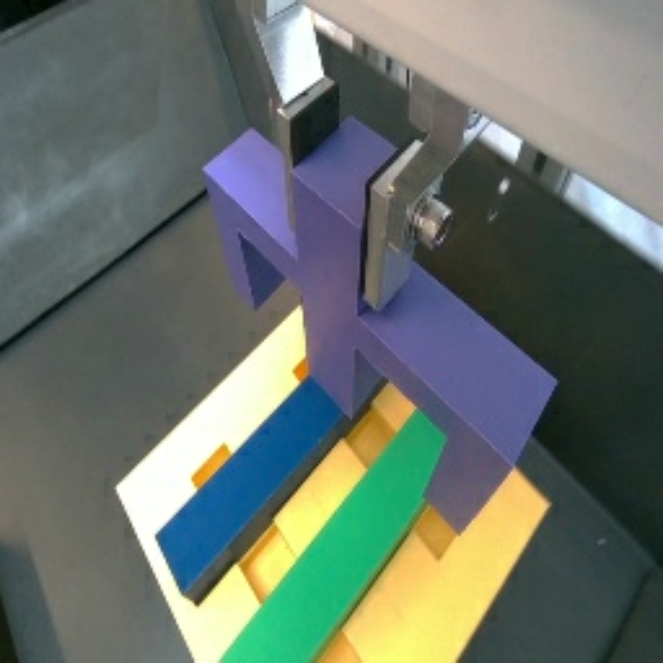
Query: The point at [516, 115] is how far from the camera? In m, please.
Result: approximately 0.068 m
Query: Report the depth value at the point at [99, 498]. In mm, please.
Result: approximately 363 mm
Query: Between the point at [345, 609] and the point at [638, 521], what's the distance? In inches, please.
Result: approximately 9.7 in
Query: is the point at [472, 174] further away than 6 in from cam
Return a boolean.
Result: true
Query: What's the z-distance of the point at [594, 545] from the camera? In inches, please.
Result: approximately 12.7 in
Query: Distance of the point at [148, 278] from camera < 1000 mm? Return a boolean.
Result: true
